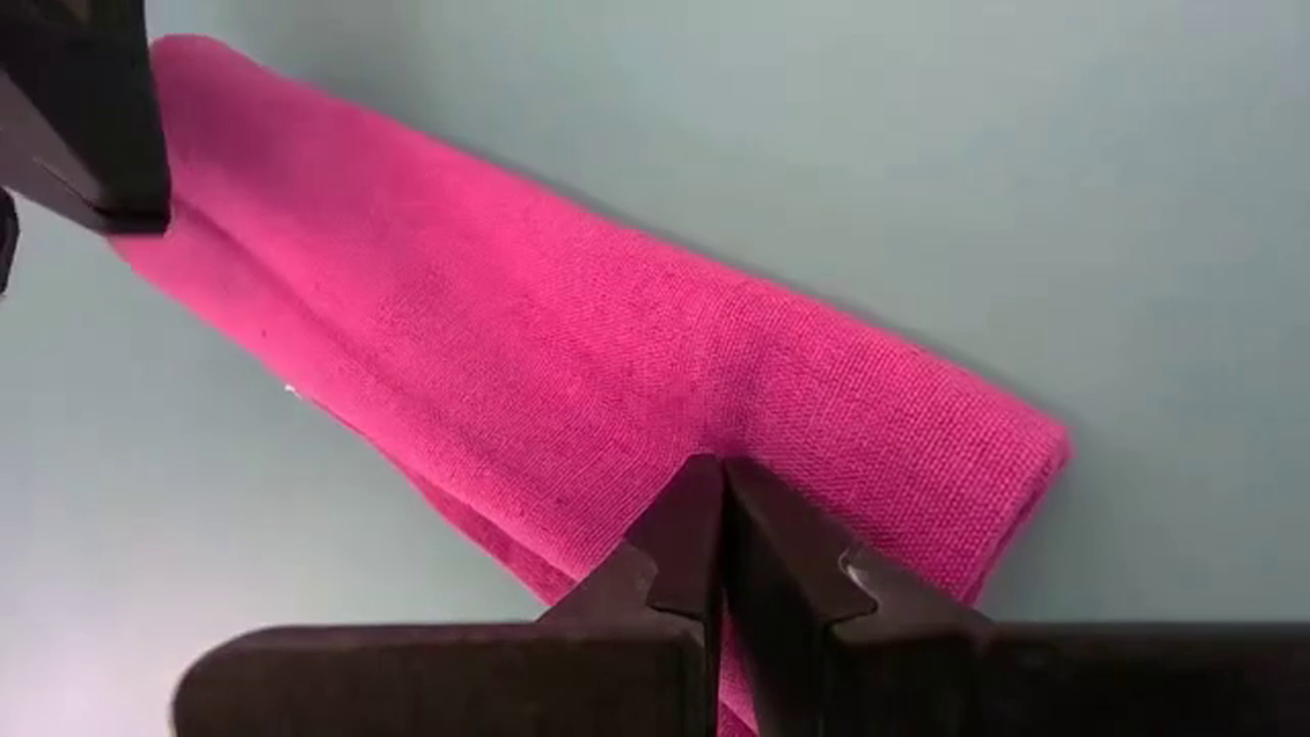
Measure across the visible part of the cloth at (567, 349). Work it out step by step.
True span: about 6.9 cm
Edge pixels: (483, 546), (621, 226)
Apparent span = sqrt((621 - 483)^2 + (546 - 226)^2) = 348 px
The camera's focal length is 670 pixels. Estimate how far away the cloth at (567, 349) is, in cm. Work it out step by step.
Distance = focal length * true span / apparent span = 670 * 6.9 / 348 = 13.3 cm
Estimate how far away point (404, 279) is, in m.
0.143
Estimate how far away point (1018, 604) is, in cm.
8.9
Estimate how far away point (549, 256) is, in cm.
13.1
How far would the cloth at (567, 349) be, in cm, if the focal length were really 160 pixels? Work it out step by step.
Distance = focal length * true span / apparent span = 160 * 6.9 / 348 = 3.2 cm
